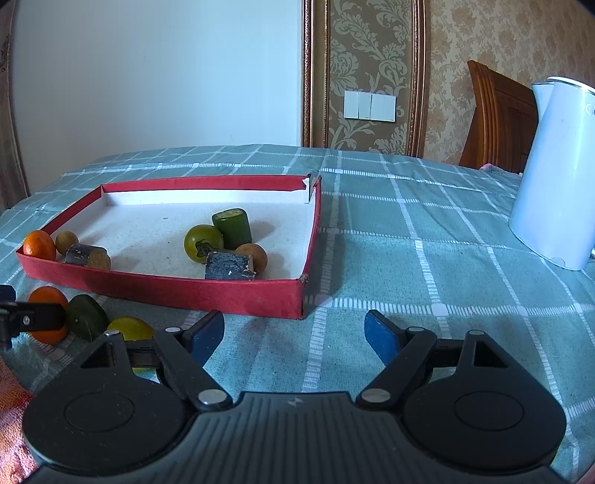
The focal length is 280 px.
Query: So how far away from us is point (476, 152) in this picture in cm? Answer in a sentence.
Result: Point (476, 152) is at a depth of 80.5 centimetres.
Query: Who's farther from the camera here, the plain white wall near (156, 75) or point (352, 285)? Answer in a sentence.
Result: Looking at the plain white wall near (156, 75) and point (352, 285), the one further back is the plain white wall near (156, 75).
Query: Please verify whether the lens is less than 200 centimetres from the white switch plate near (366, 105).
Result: Yes
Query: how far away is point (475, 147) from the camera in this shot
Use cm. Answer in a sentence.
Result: The distance between the lens and point (475, 147) is 80.5 centimetres.
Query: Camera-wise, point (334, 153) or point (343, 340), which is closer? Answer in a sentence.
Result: Point (334, 153) and point (343, 340) differ in depth, and the closer of them is point (343, 340).
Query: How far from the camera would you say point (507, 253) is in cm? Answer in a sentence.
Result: In camera coordinates, point (507, 253) has a depth of 24.8 centimetres.
